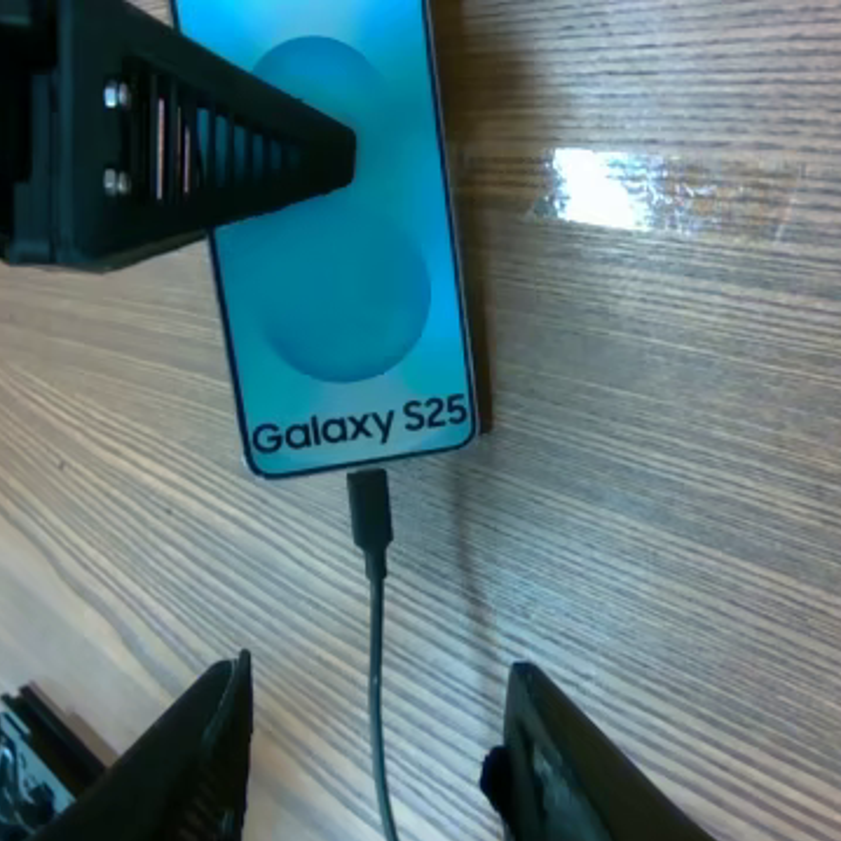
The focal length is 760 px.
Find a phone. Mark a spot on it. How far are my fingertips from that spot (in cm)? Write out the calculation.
Where the fingertips would meet: at (375, 698), depth ≈ 9.5 cm
Phone: at (340, 284), depth ≈ 21.6 cm
Forward = object depth − fingertip depth = 21.6 − 9.5 = 12.1 cm
Right of the fingertips ≈ -1.0 cm
Down from the fingertips ≈ -7.3 cm
Total distance = √(forward² + right² + down²) = √(12.1² + (-1.0)² + (-7.3)²) = 14.2 cm
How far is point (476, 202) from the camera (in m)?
0.22
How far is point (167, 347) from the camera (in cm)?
33.8
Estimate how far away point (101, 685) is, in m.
0.45
